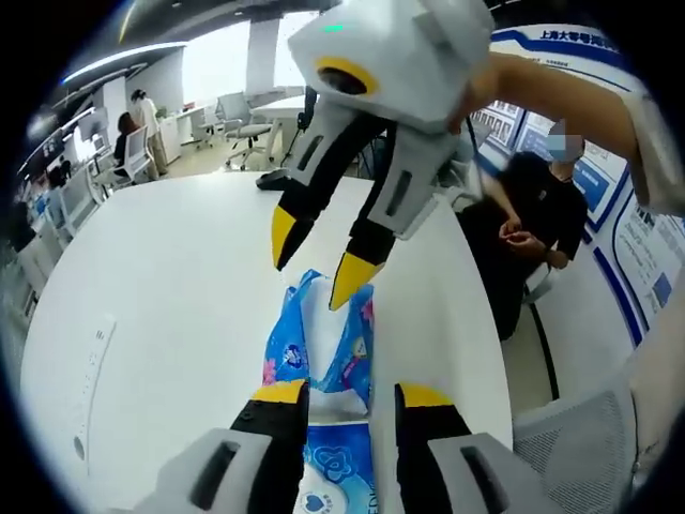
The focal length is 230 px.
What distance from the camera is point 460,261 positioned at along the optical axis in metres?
0.353

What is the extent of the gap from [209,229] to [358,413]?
367 mm

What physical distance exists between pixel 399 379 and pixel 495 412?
0.134 meters

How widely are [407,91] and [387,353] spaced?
0.772 feet

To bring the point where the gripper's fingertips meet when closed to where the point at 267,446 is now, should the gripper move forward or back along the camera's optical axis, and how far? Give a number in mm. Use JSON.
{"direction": "back", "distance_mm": 76}

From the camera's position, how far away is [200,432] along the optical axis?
0.491 ft

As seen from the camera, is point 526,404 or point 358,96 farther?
point 526,404

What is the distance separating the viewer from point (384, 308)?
0.276 metres

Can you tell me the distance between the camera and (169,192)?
41.1cm

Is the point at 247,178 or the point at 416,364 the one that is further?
the point at 247,178

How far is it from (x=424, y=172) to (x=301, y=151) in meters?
0.078

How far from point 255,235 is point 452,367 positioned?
13.44 inches

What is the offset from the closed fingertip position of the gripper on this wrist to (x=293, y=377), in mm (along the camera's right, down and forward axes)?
(-45, 28, 41)

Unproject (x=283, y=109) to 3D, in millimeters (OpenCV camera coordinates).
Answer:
(-540, -1304, 1309)

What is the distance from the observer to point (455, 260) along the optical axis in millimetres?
353

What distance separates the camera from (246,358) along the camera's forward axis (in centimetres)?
21.3

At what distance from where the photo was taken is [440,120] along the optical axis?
0.072 m

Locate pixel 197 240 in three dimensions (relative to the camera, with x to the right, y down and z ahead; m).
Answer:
(-0.265, -0.066, 0.313)

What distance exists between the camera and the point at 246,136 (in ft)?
5.986

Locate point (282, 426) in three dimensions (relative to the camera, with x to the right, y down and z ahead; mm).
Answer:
(-24, 50, 62)

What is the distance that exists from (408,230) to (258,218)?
320mm

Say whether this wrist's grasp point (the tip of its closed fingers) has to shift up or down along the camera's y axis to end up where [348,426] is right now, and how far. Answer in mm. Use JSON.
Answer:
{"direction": "down", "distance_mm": 63}

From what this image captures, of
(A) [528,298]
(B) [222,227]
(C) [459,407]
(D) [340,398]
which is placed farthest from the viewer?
(A) [528,298]

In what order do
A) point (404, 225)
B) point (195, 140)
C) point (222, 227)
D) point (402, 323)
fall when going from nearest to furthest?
point (404, 225), point (402, 323), point (222, 227), point (195, 140)

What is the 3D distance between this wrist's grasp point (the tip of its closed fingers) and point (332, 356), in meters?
0.051

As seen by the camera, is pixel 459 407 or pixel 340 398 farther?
pixel 459 407

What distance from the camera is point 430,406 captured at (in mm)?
81
